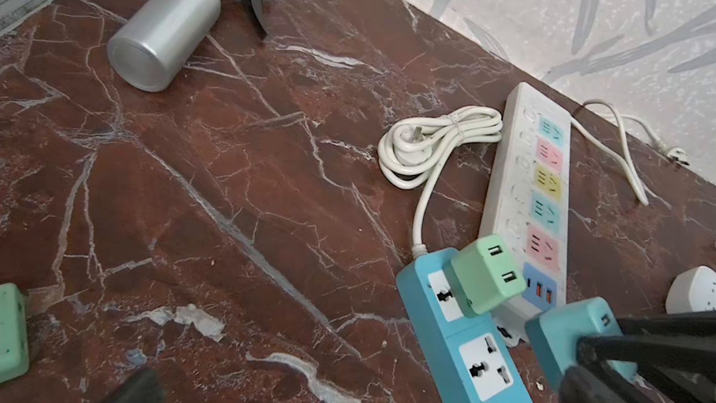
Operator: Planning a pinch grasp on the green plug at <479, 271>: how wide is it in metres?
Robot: 0.047
